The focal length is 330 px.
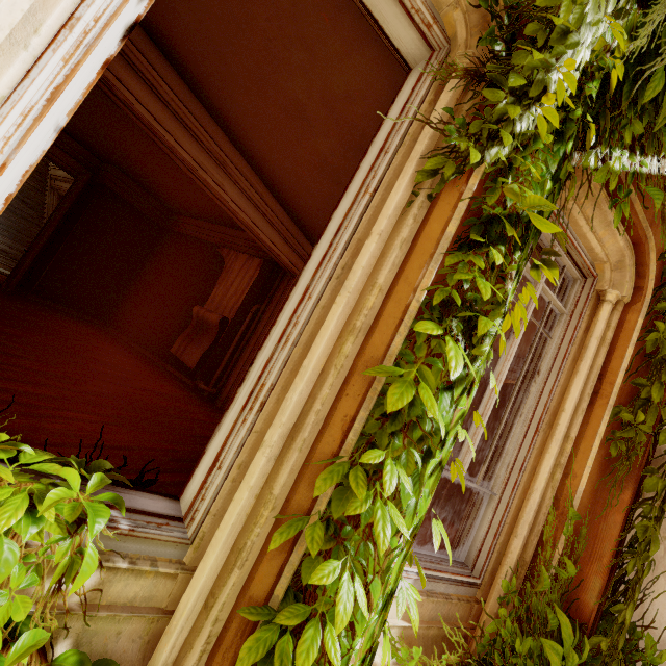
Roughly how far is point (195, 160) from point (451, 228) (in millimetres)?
4299

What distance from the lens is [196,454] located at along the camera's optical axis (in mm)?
3770

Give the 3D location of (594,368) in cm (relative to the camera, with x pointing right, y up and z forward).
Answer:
(210, -29, 267)

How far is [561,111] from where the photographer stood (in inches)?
65.9

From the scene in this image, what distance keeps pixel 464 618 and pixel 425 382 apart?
2.17 meters

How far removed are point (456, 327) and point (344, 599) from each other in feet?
3.60

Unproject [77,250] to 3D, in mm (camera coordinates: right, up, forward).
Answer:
(-6479, 2098, 8445)

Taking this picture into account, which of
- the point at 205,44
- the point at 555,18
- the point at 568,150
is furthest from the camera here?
the point at 205,44

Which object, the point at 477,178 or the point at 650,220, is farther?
the point at 650,220

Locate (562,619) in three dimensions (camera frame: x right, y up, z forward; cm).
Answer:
(154, -192, 223)

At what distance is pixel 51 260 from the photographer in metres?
8.09

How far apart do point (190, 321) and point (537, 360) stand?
745cm

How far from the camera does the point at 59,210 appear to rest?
740 cm

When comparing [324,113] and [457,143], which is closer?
[457,143]

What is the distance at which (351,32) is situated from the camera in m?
2.59

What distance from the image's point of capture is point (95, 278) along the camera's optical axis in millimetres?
8977

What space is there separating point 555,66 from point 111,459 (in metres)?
3.85

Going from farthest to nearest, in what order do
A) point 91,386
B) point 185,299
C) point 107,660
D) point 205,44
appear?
point 185,299 > point 91,386 > point 205,44 > point 107,660

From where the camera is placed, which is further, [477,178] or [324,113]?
[324,113]

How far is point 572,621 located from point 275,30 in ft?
17.1

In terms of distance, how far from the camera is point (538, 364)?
2.78 metres

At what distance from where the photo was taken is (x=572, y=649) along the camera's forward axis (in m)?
2.22

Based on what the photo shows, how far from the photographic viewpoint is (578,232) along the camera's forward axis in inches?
101
